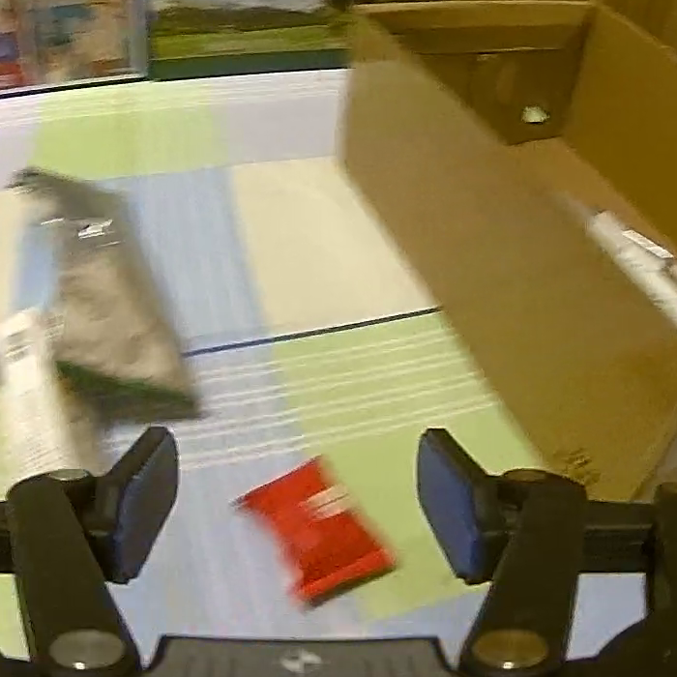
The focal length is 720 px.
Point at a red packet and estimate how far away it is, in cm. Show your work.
Position in the image: (321, 530)
Edge pixels: (279, 556), (357, 508)
Apparent span = √((357 − 279)² + (556 − 508)²) = 92 px
Physical span ≈ 4.0 cm
Depth = focal length × physical span ÷ apparent span = 720 × 4.0 ÷ 92 = 31.3 cm
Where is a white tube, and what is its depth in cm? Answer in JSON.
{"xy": [36, 395], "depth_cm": 30.5}
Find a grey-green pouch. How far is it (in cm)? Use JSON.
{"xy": [103, 291], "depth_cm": 35.2}
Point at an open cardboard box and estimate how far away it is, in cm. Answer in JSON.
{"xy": [510, 267], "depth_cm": 34.2}
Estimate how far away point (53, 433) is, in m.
0.29
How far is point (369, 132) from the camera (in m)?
0.47
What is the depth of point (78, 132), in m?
0.56
